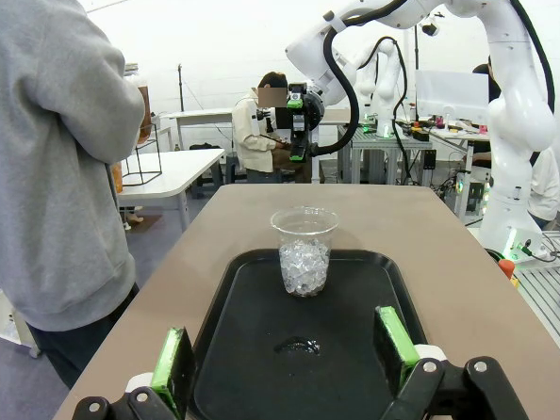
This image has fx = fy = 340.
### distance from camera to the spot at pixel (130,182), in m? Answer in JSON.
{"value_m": 1.015}

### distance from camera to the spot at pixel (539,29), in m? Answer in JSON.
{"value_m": 2.217}

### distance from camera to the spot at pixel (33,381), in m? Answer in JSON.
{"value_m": 1.108}

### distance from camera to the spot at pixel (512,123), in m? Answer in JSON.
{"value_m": 0.614}

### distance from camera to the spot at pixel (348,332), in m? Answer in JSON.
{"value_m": 0.395}

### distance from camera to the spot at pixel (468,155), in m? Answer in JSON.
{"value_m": 2.302}

